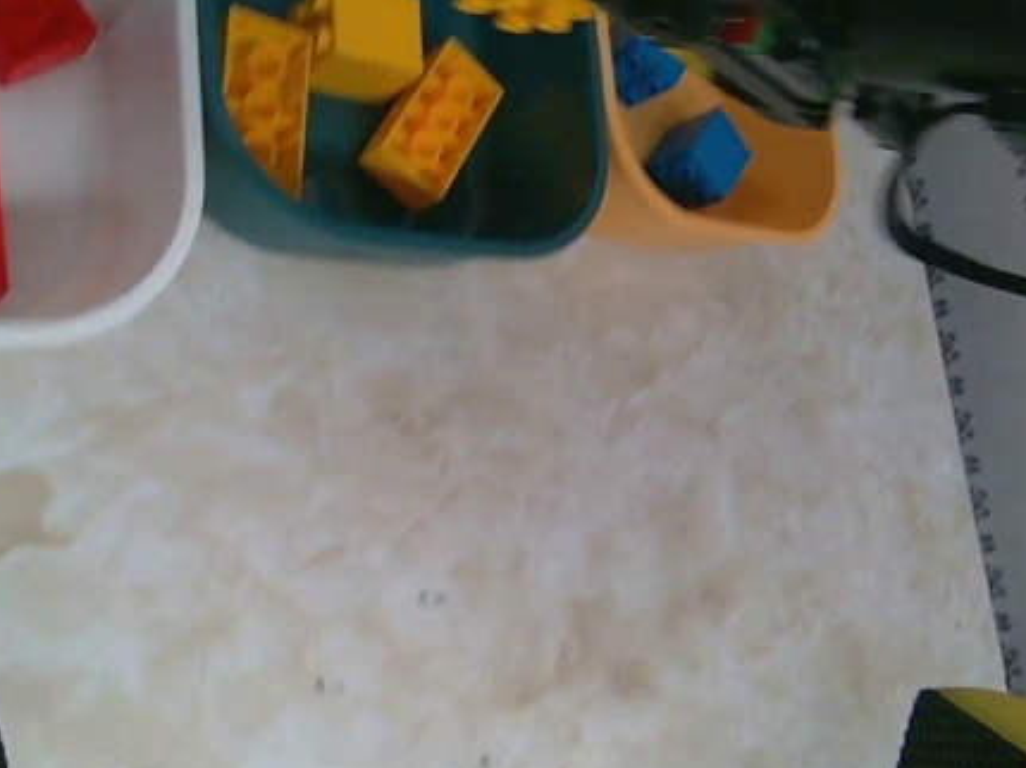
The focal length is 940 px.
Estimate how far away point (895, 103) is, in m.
0.21
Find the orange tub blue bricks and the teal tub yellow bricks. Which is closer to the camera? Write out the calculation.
Orange tub blue bricks: at (700, 153), depth ≈ 45.0 cm
Teal tub yellow bricks: at (430, 118), depth ≈ 37.0 cm
Compare the depths: 37.0 < 45.0
Closer to the camera: teal tub yellow bricks
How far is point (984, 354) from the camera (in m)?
0.68
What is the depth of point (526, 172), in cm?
38.5
